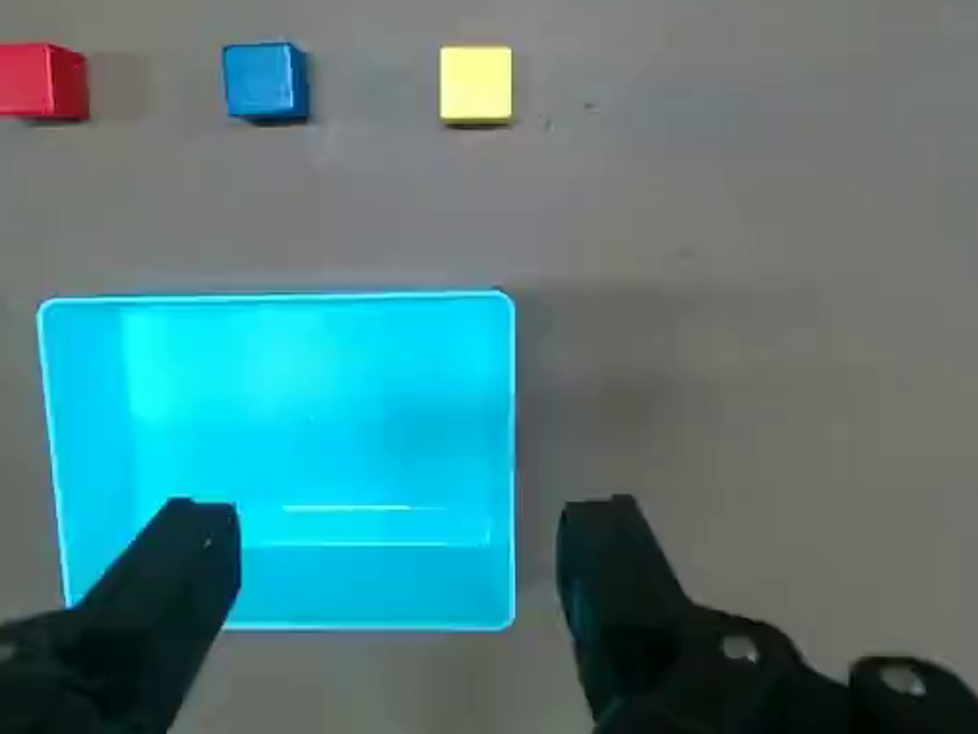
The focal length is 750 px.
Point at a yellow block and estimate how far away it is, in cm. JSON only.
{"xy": [477, 86], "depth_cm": 52.1}
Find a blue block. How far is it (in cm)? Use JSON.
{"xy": [266, 78], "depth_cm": 52.3}
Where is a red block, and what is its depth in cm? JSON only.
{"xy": [33, 78], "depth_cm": 52.8}
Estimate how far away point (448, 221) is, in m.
0.582
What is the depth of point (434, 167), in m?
0.576
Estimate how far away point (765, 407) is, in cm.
59.6
